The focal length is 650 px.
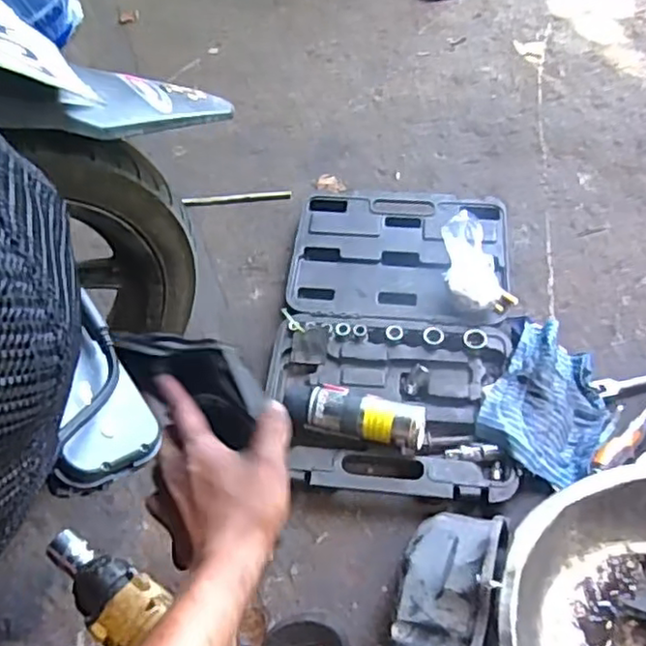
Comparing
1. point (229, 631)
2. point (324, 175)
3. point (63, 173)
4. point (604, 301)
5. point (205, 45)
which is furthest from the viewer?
point (205, 45)

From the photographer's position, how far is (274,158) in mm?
1220

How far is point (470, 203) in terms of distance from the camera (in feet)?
3.408

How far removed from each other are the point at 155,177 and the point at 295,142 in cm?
58.7

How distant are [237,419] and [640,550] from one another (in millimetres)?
553

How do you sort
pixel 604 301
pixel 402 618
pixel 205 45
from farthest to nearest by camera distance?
pixel 205 45
pixel 604 301
pixel 402 618

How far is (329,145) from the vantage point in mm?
1219

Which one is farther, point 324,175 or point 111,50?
point 111,50

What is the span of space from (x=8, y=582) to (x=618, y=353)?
2.860 feet

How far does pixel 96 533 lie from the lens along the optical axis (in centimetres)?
85.3

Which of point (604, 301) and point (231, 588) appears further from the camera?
point (604, 301)

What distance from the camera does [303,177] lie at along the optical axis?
118.3 centimetres

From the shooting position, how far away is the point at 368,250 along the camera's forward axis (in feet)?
3.345

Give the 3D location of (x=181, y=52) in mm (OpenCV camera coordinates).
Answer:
(-314, -599, 1425)

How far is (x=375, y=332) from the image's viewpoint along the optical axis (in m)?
0.923

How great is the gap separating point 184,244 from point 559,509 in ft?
1.689

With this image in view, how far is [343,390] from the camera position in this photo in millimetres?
825

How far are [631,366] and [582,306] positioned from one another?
0.110 m

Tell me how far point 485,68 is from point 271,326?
2.517ft

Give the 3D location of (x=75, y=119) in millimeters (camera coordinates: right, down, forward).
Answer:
(-206, -170, 538)

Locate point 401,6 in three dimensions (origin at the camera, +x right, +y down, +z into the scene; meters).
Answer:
(0.186, -0.746, 1.505)

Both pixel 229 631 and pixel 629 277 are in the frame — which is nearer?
pixel 229 631

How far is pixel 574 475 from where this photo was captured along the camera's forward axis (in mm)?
819
